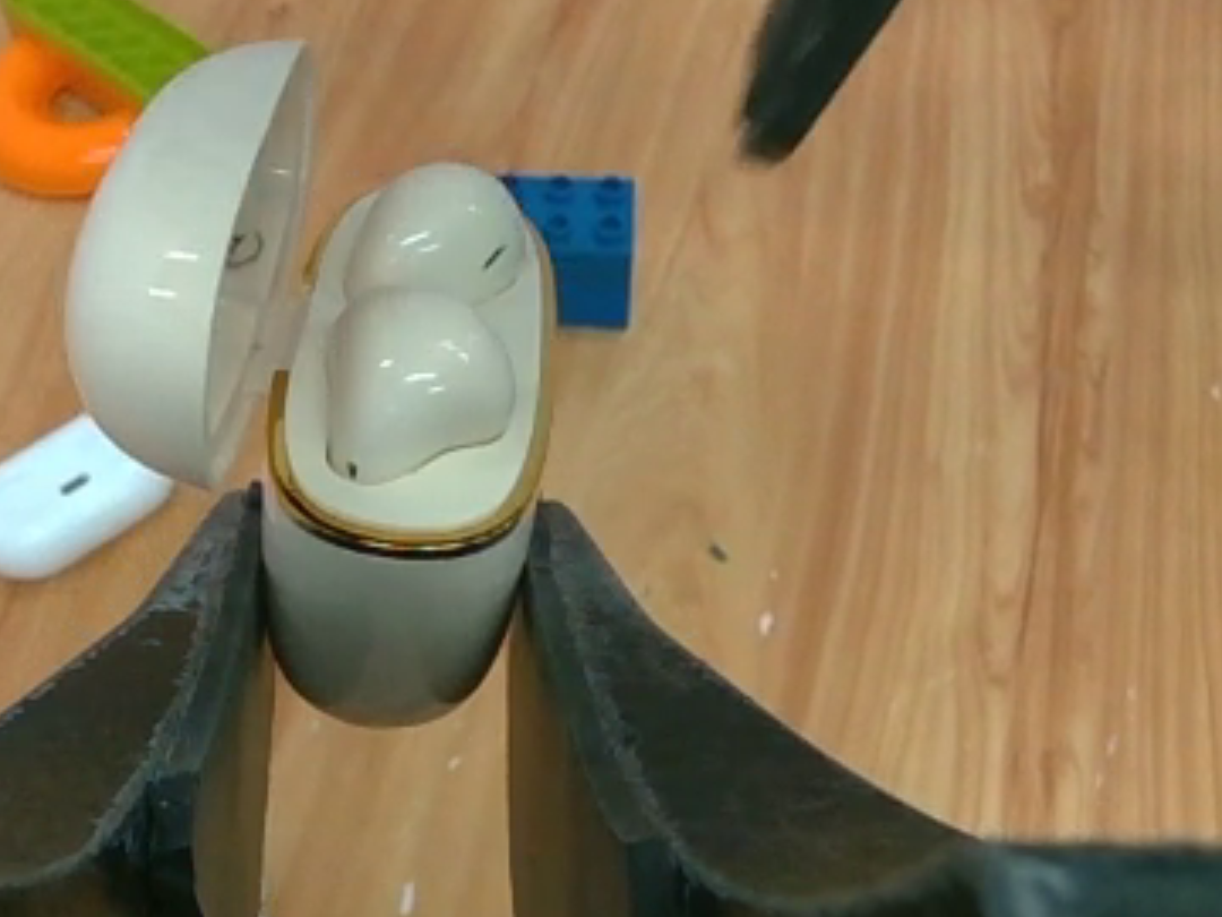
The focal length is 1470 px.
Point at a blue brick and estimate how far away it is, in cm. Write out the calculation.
Pixel: (582, 205)
Edge pixels: (568, 178), (568, 324)
Size in pixels = 324 − 178 = 146 px
Real size ≈ 4.7 cm
Depth = focal length × real size / size in pixels = 1470 × 4.7 / 146 = 47.3 cm
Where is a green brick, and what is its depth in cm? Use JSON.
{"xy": [72, 8], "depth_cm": 55.5}
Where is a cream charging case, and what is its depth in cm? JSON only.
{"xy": [201, 320], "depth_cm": 10.6}
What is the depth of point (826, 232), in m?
0.502
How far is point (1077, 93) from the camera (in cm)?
53.3
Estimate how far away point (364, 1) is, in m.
0.593
